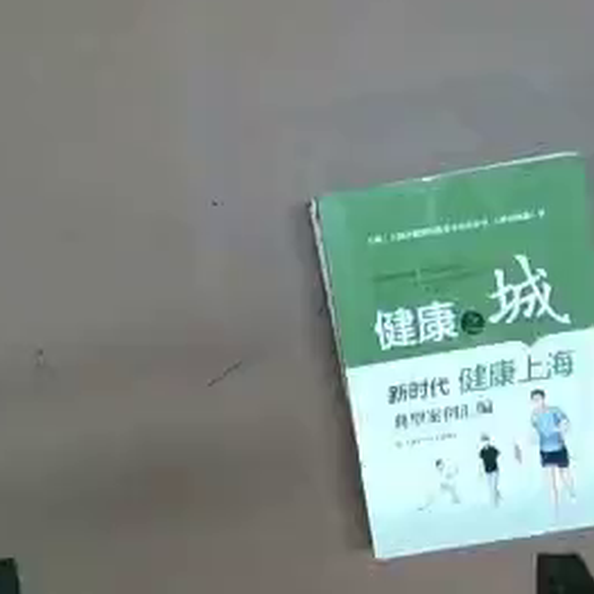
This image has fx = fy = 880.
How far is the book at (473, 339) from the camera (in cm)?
57.2
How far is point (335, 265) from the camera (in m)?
0.56
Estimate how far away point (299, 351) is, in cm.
60.0
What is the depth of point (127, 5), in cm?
59.5
